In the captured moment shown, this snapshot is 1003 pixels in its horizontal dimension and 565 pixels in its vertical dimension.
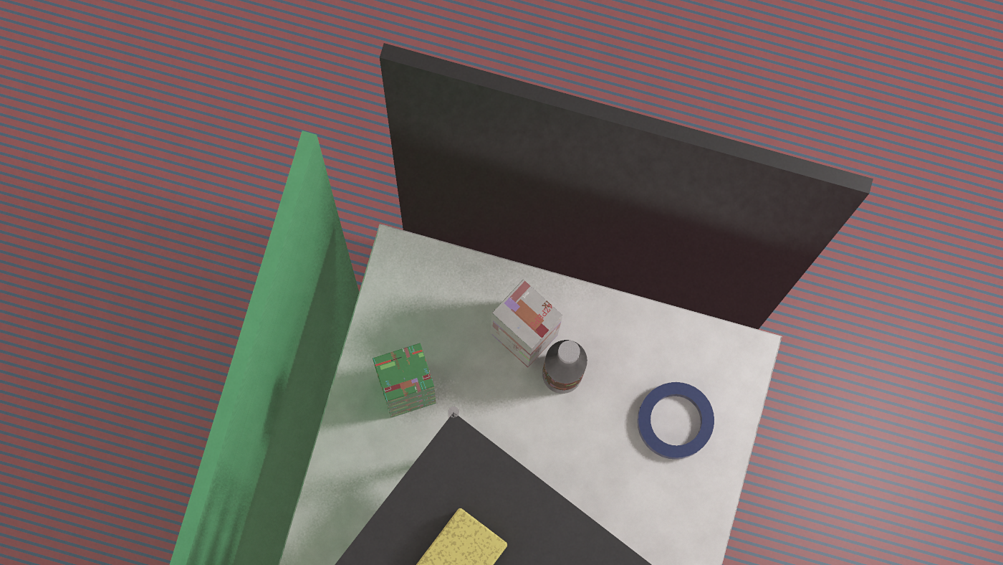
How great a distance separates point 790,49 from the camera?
4.386m

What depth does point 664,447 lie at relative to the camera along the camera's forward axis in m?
3.374

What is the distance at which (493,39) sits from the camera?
4.380m

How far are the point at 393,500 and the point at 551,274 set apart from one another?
711 mm

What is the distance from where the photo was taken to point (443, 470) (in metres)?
2.827

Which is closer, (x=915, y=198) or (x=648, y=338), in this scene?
(x=648, y=338)

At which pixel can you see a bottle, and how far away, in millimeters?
[564, 366], 3233 millimeters

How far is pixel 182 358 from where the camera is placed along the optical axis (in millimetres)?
4265

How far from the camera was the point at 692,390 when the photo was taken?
3.389 meters

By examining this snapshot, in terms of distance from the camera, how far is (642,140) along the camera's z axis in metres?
2.965

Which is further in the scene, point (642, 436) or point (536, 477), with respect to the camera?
point (642, 436)

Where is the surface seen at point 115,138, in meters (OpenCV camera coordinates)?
(-0.728, -0.271, 4.335)

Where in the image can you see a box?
(405,380)

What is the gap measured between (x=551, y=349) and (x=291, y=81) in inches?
50.30

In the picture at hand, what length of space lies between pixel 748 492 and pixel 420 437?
103.2 centimetres

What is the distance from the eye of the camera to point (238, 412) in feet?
9.911

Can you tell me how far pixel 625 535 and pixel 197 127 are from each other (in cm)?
139.5

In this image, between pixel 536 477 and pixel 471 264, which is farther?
pixel 471 264

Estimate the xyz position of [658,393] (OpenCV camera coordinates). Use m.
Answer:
(0.232, 0.163, 3.388)
